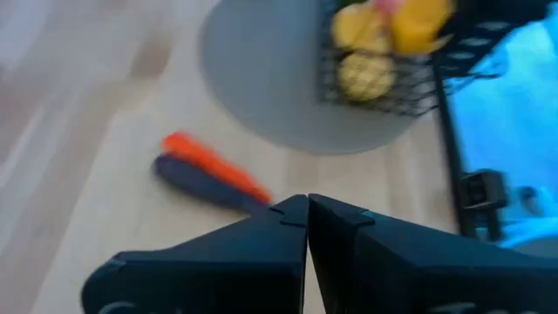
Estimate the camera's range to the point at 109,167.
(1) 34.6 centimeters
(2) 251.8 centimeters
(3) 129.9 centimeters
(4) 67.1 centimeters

(1)

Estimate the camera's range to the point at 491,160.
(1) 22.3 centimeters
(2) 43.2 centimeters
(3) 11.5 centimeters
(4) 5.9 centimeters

(2)

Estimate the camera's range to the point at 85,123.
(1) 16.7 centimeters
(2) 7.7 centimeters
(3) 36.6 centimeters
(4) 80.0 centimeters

(3)

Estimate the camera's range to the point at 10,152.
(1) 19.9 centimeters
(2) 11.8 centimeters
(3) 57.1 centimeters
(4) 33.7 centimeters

(4)

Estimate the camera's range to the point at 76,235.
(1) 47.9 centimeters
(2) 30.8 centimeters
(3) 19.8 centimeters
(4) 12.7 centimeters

(2)

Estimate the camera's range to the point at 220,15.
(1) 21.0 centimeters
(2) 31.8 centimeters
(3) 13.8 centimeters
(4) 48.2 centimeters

(4)

